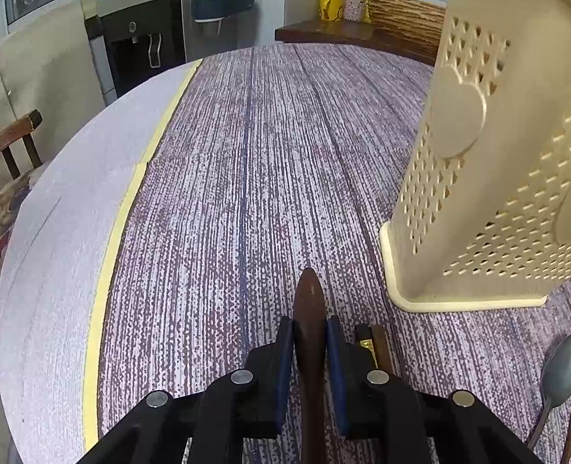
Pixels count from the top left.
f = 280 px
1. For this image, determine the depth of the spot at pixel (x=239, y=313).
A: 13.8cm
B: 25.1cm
A: 13.8cm
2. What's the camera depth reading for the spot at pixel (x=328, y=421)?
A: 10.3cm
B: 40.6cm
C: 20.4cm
A: 10.3cm
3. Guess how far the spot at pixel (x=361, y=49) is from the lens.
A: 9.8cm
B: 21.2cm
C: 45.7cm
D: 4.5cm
C: 45.7cm
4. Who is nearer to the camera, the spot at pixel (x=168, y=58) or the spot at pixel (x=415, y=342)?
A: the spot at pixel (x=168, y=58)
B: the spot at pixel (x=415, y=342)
B: the spot at pixel (x=415, y=342)
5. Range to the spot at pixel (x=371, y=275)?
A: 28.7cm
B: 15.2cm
B: 15.2cm
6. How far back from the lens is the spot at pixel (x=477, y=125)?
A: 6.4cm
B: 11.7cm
A: 6.4cm
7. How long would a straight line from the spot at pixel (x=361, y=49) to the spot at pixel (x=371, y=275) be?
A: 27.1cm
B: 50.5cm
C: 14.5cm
B: 50.5cm
